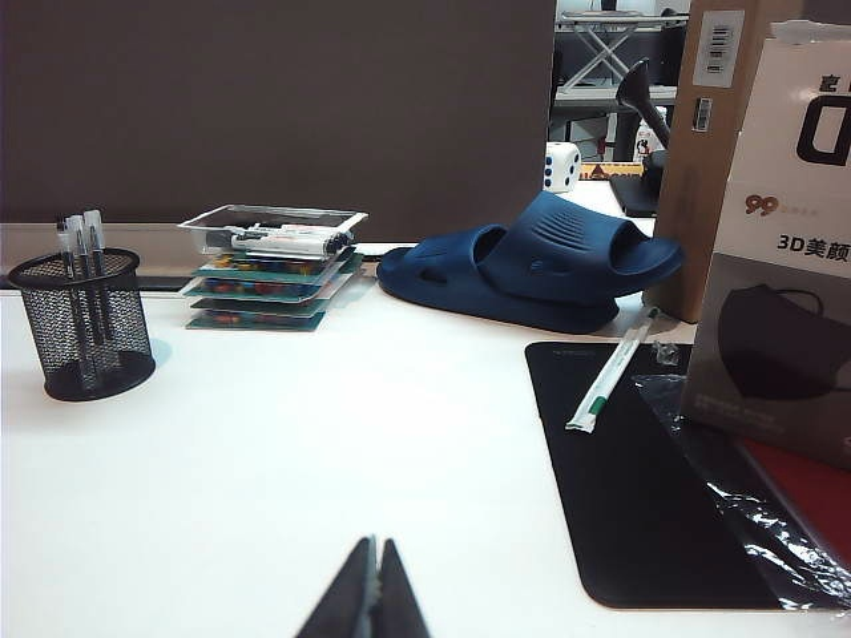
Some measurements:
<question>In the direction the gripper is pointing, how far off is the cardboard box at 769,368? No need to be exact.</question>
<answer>26 cm</answer>
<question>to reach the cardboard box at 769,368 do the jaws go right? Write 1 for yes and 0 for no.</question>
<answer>1</answer>
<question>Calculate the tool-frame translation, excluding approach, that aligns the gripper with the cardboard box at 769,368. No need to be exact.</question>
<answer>22 cm right; 15 cm down</answer>
